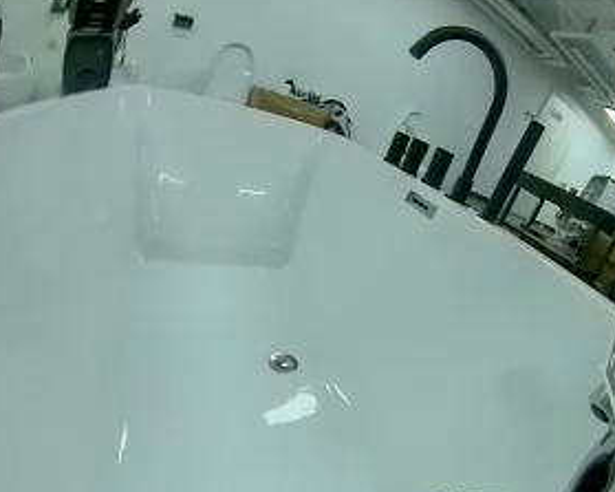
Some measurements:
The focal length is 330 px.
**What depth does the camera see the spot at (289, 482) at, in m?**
I'd say 0.469 m.

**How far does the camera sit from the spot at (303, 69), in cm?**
It's roughly 334.3 cm from the lens.

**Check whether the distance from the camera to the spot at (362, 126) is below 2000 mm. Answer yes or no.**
no

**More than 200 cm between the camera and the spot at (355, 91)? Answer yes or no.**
yes

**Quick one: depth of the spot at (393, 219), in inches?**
Approximately 28.7 in.

